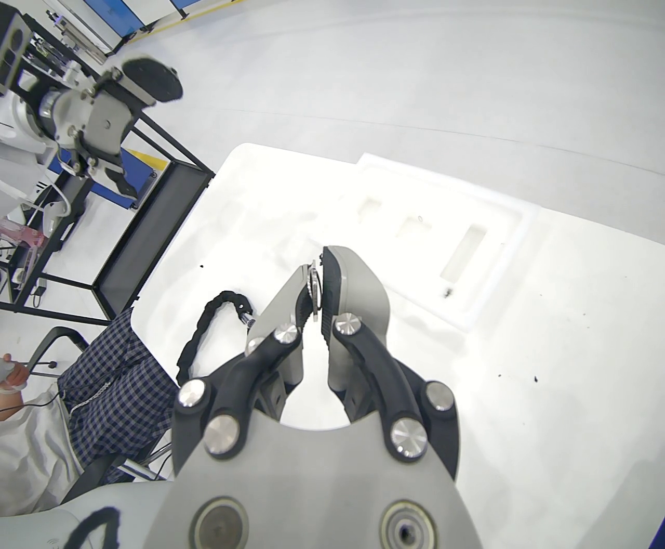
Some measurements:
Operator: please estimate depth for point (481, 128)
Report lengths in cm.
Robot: 106.5 centimeters
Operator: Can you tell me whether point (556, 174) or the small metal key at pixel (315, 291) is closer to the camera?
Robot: the small metal key at pixel (315, 291)
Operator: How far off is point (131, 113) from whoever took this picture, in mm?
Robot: 262 millimeters
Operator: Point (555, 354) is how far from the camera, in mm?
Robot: 301 millimeters
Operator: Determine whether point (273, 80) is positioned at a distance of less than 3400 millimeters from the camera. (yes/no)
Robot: yes
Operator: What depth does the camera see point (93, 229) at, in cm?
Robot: 226.4 centimeters
